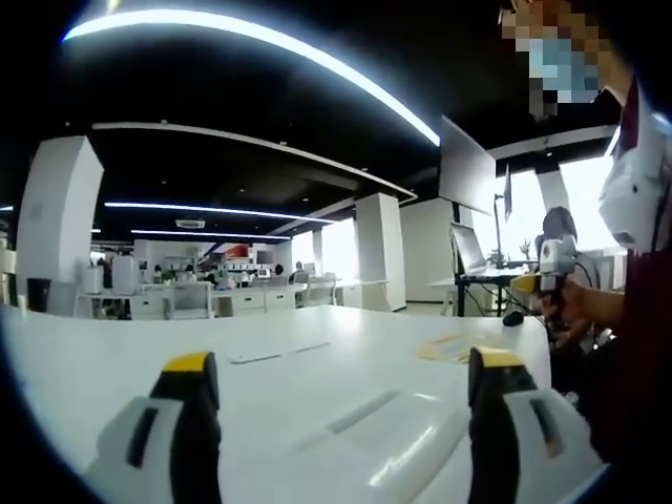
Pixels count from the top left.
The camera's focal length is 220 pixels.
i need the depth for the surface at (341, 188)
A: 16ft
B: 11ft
A
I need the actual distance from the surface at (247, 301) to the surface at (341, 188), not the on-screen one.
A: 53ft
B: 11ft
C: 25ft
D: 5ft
B
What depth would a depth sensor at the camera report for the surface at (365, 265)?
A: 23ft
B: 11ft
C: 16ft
C
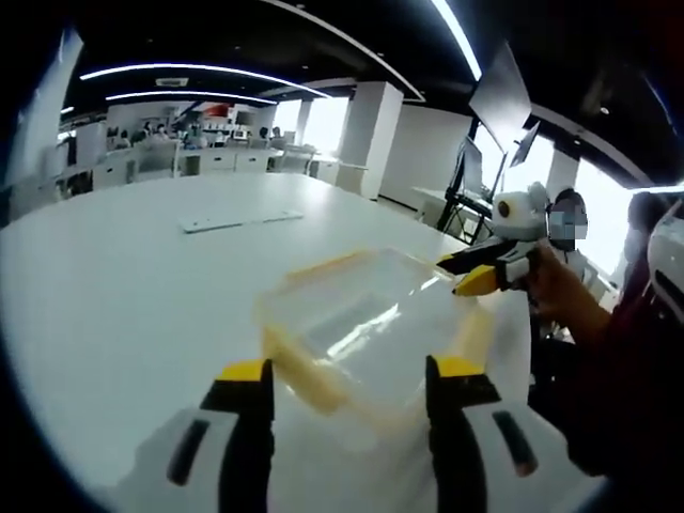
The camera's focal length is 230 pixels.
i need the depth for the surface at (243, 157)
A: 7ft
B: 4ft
A
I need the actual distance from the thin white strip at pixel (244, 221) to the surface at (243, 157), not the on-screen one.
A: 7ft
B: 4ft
A
